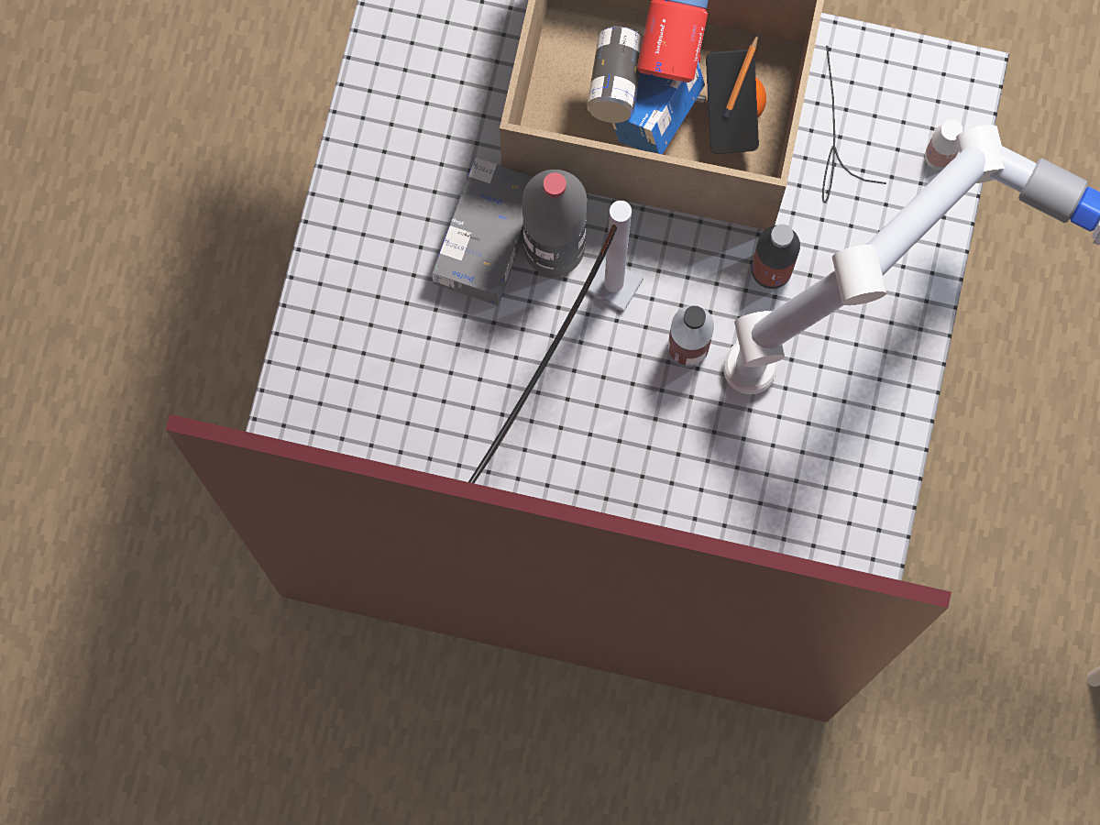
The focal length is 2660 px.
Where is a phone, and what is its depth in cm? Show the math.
Pixel: (743, 109)
Edge pixels: (729, 50), (734, 152)
Size in the image = √((734 − 729)² + (152 − 50)²) = 102 px
True size ≈ 14.6 cm
Depth = focal length × true size / size in the image = 2660 × 14.6 / 102 = 380.7 cm
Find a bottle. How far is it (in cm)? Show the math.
Pixel: (554, 222)
Edge pixels: (522, 222), (585, 222)
Size in the image = 585 − 522 = 63 px
True size ≈ 8.5 cm
Depth = focal length × true size / size in the image = 2660 × 8.5 / 63 = 358.9 cm
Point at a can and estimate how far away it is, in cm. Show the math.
Pixel: (615, 74)
Edge pixels: (608, 121), (623, 27)
Size in the image = √((623 − 608)² + (121 − 27)²) = 95 px
True size ≈ 13.4 cm
Depth = focal length × true size / size in the image = 2660 × 13.4 / 95 = 375.2 cm
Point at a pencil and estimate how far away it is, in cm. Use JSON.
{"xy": [741, 78], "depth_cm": 376.2}
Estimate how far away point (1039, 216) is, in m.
4.789
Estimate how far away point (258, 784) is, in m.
4.576
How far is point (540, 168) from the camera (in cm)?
378.8
